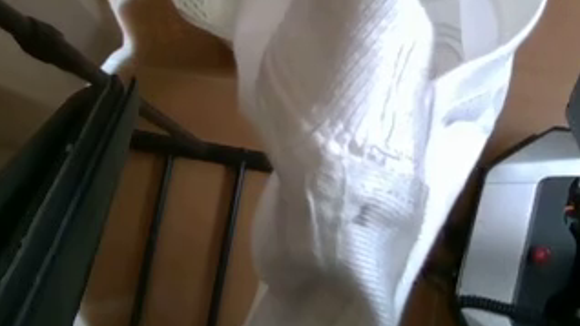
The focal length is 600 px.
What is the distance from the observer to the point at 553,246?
1.058 metres

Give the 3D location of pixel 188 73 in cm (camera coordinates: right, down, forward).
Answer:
(-23.9, -21.5, 140.9)

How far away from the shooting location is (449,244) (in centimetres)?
119.9

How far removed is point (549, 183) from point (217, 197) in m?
0.694

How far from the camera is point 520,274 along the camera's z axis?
41.02 inches

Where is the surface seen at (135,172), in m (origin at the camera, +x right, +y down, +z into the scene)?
(-0.349, 0.018, 1.371)

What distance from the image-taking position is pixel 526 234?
1050 mm

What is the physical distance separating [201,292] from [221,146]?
32.3cm

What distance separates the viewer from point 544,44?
4.367 ft

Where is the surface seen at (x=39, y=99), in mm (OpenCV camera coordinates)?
(-459, -119, 1097)

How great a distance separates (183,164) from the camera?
1.368 meters

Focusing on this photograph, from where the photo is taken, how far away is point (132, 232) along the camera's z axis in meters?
1.364

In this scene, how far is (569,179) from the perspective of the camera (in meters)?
1.067

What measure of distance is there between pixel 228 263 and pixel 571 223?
2.310ft

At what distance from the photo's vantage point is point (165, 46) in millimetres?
1425
